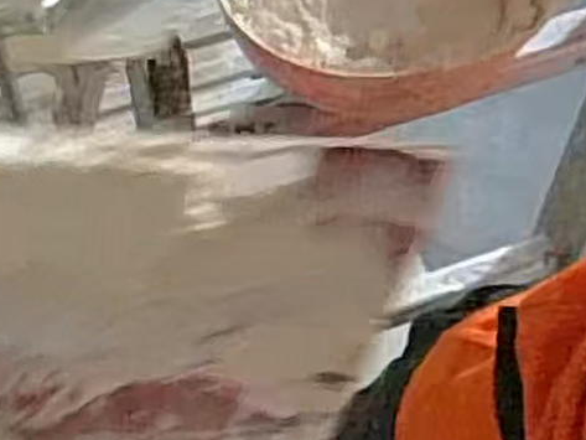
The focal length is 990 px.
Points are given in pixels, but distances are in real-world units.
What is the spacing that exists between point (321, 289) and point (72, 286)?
0.223 feet

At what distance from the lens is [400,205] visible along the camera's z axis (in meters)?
0.271

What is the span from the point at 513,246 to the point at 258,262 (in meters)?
0.662

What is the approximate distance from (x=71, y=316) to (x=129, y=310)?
15mm

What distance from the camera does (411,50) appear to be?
1.983ft

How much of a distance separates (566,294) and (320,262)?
0.816 feet

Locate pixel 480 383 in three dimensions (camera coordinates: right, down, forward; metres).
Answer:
(0.101, 0.089, 0.545)

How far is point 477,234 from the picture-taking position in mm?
886

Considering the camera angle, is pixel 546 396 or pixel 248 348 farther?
pixel 546 396

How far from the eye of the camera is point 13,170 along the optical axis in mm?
217

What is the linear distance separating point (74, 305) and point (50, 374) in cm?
1.9

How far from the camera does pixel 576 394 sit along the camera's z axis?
470 mm

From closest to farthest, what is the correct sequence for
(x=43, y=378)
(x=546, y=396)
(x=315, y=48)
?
1. (x=43, y=378)
2. (x=546, y=396)
3. (x=315, y=48)

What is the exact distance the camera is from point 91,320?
0.241 meters

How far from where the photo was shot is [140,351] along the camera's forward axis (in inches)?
9.80

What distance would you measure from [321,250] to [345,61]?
0.350 m

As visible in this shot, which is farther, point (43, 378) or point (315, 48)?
point (315, 48)

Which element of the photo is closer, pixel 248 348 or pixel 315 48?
pixel 248 348

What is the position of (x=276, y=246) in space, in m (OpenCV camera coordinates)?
(-0.004, 0.007, 0.259)

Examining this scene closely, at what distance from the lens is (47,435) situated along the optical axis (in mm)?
245

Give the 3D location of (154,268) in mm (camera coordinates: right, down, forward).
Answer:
(-34, 12, 243)

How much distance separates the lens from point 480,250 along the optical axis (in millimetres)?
892

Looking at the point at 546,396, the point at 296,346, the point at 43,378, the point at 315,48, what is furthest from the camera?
the point at 315,48
